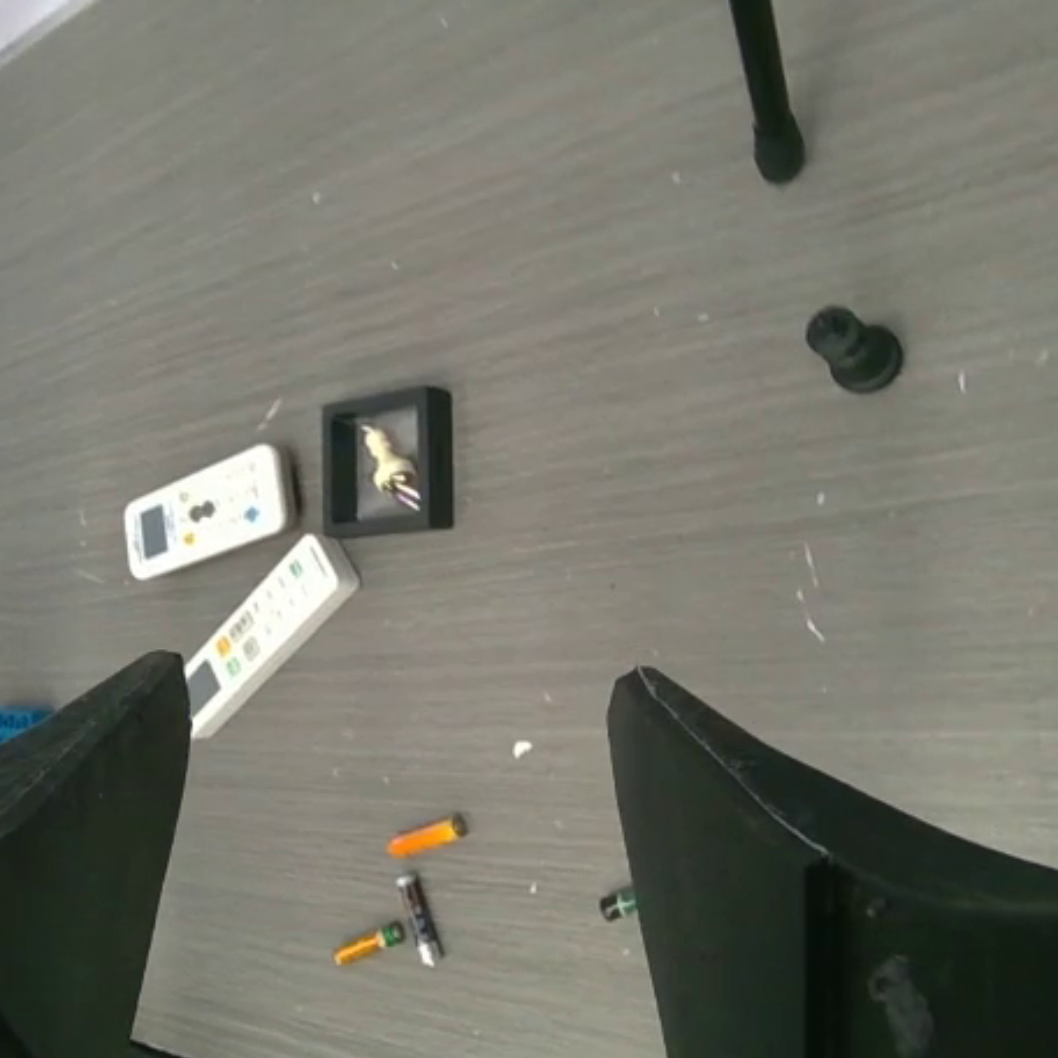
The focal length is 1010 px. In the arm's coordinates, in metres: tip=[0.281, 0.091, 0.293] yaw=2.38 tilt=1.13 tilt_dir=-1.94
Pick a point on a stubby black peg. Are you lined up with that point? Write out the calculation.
Stubby black peg: pixel (859, 349)
Spot straight below the gripper: (888, 671)
Gap right in the image ≈ 0.005 m (as if seen from straight overhead; perspective puts the point's pixel left of the landing spot)
Gap up in the image ≈ 0.110 m
Image right, in the arm's axes = (cos(yaw), sin(yaw)) = (cos(2.38), sin(2.38)) = (-0.724, 0.690)
Image up, in the arm's axes = (-sin(yaw), cos(yaw)) = (-0.690, -0.724)
Move = gap right · image right + gap up · image up = 0.005 · (-0.724, 0.690) + 0.110 · (-0.690, -0.724) = (-0.080, -0.076) m
Goal = tip + move = (0.281, 0.091) + (-0.080, -0.076) = (0.201, 0.015) m
Distance to move = √((-0.080)² + (-0.076)²) = 0.110 m
Lined up (within 0.02 m)? 0.110 ≥ 0.02, so no
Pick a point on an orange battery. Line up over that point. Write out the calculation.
Orange battery: pixel (430, 836)
Spot straight below the gripper: (888, 671)
Gap right in the image ≈ -0.206 m
Gap up in the image ≈ -0.080 m
Image right, in the arm's axes = (cos(yaw), sin(yaw)) = (cos(2.38), sin(2.38)) = (-0.724, 0.690)
Image up, in the arm's axes = (-sin(yaw), cos(yaw)) = (-0.690, -0.724)
Move = gap right · image right + gap up · image up = -0.206 · (-0.724, 0.690) + (-0.080) · (-0.690, -0.724) = (0.204, -0.084) m
Goal = tip + move = (0.281, 0.091) + (0.204, -0.084) = (0.485, 0.007) m
Distance to move = √(0.204² + (-0.084)²) = 0.221 m
Lined up to begin with (within 0.02 m)? 0.221 ≥ 0.02, so no
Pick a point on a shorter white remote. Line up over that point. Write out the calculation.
Shorter white remote: pixel (219, 509)
Spot straight below the gripper: (888, 671)
Gap right in the image ≈ -0.340 m
Gap up in the image ≈ 0.087 m
Image right, in the arm's axes = (cos(yaw), sin(yaw)) = (cos(2.38), sin(2.38)) = (-0.724, 0.690)
Image up, in the arm's axes = (-sin(yaw), cos(yaw)) = (-0.690, -0.724)
Move = gap right · image right + gap up · image up = -0.340 · (-0.724, 0.690) + 0.087 · (-0.690, -0.724) = (0.186, -0.298) m
Goal = tip + move = (0.281, 0.091) + (0.186, -0.298) = (0.467, -0.207) m
Distance to move = √(0.186² + (-0.298)²) = 0.351 m
Lined up to begin with (within 0.02 m)? 0.351 ≥ 0.02, so no
